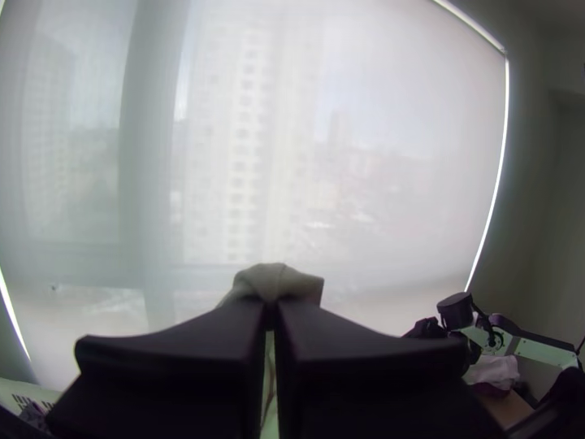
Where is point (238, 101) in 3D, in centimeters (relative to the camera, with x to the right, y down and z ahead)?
(-12.9, -29.3, 64.1)

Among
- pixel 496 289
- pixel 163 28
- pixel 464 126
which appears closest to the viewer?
pixel 163 28

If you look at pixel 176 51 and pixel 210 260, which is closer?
pixel 176 51

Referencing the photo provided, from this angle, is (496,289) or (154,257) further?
(496,289)

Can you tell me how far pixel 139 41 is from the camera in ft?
1.68

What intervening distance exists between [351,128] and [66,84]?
2.580ft

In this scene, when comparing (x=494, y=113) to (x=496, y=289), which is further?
(x=496, y=289)

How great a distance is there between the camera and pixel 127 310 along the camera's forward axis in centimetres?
69.1

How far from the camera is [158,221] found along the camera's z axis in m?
0.66

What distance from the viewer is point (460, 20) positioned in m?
0.73

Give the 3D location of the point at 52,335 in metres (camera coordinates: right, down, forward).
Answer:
(-0.793, 0.389, 0.617)

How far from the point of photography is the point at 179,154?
0.64 meters

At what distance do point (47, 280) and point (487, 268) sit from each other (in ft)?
6.09

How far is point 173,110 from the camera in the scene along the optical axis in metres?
0.60

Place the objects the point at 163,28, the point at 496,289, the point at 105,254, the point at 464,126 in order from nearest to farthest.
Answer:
the point at 163,28, the point at 105,254, the point at 464,126, the point at 496,289

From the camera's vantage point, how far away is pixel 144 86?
55.4 centimetres

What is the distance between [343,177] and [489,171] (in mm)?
742

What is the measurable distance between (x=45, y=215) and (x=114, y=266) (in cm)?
25.4

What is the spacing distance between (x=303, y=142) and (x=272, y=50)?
0.26 m

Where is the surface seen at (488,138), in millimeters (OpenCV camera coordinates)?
(833, -339, 934)

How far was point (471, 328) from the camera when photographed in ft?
1.36

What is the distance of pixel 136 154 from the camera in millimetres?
595

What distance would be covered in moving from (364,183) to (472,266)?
2.593ft
